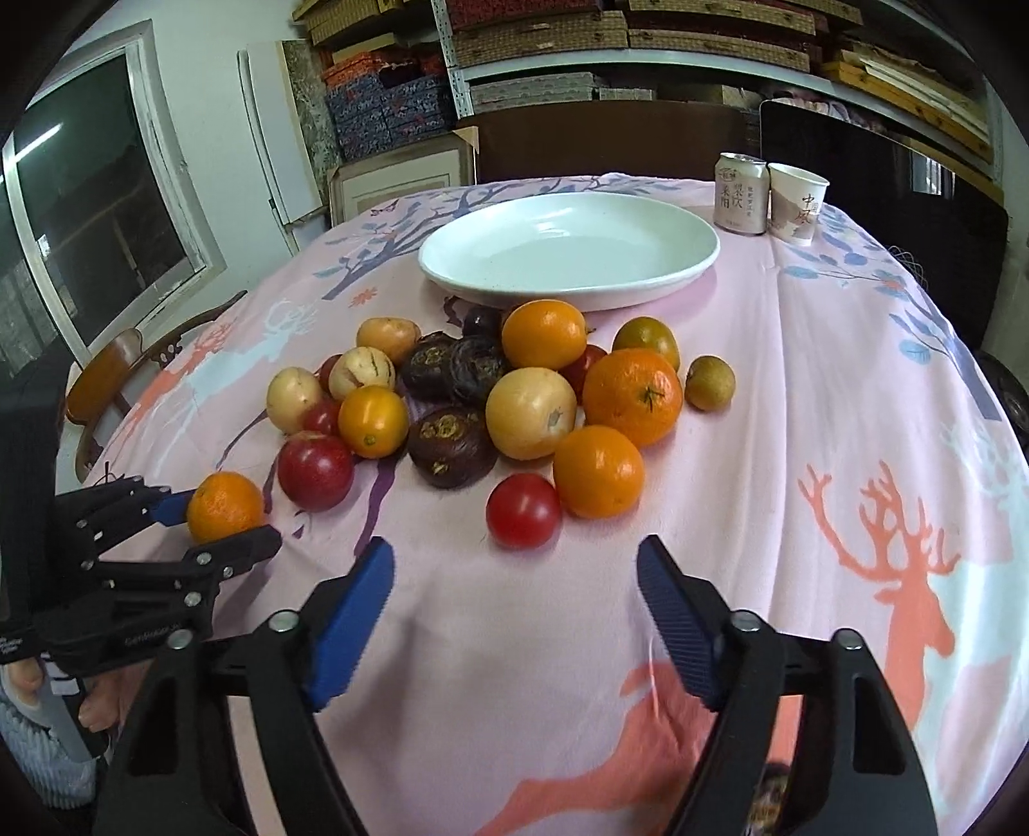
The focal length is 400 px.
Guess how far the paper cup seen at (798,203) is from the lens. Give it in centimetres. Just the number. 28.1
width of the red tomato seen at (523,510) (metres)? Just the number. 0.029
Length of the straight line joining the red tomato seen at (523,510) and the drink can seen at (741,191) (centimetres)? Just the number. 41.0
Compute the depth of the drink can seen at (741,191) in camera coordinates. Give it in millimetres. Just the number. 312
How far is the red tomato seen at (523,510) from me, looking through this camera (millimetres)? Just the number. 144
